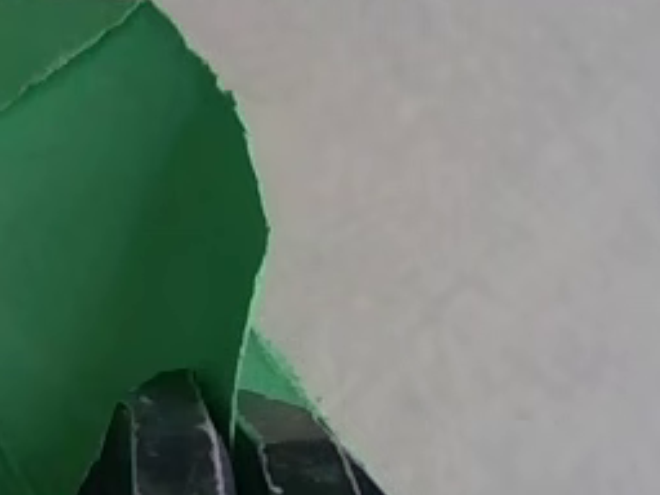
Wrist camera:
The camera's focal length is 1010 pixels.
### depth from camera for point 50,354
It's about 10.9 cm away.

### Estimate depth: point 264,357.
Roughly 10.9 cm from the viewpoint.

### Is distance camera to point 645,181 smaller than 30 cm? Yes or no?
yes

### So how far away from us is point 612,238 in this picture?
Point 612,238 sits about 12.9 cm away.

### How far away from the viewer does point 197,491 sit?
About 7.2 cm.

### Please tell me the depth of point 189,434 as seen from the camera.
Its depth is about 8.3 cm.

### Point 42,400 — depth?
It's roughly 10.6 cm from the lens.

